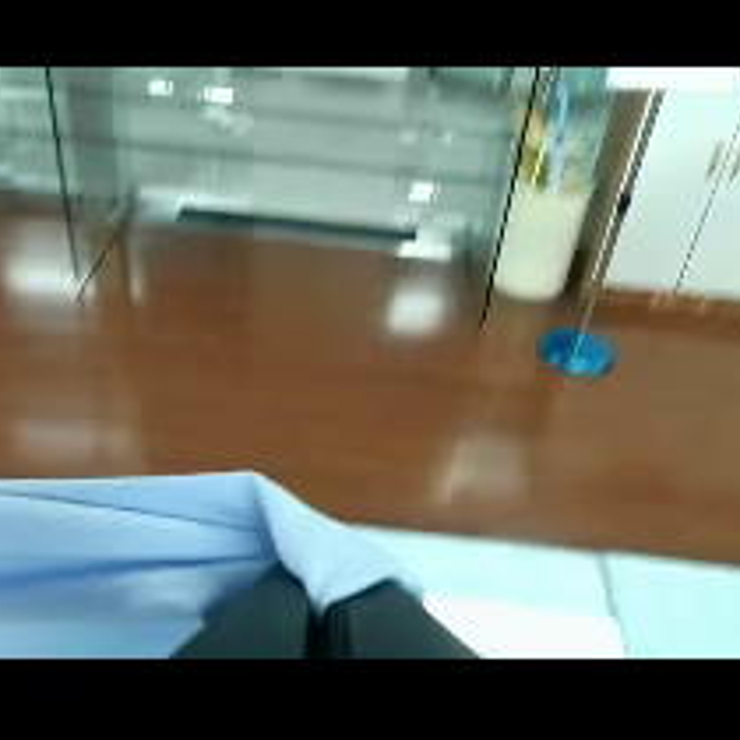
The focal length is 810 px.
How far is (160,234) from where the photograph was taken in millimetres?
1444

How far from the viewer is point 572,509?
3.313 feet

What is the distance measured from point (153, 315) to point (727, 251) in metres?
0.965

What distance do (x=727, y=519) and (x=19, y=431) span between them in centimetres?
89.5

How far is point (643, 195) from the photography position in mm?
1389

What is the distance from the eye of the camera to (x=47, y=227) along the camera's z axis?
141.5 centimetres

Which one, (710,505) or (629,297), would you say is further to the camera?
(629,297)

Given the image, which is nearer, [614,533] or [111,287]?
[614,533]

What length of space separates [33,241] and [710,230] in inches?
45.21

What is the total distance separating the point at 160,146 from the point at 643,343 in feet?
3.019

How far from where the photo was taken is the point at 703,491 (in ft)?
3.507

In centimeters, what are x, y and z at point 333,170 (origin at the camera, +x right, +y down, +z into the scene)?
(-6.9, -36.6, 150.3)

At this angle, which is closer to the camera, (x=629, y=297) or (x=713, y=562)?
(x=713, y=562)

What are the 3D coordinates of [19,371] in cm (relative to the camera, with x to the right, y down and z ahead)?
(-48.6, 0.2, 109.2)

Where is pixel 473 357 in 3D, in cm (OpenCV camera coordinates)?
(15.8, -1.8, 125.1)

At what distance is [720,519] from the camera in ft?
3.378

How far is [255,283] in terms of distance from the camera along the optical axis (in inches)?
53.04

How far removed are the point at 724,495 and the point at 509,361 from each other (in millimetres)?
351

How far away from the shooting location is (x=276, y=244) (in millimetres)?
1463

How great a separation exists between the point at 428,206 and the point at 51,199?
0.706 metres

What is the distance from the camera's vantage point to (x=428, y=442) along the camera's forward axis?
1.077 meters
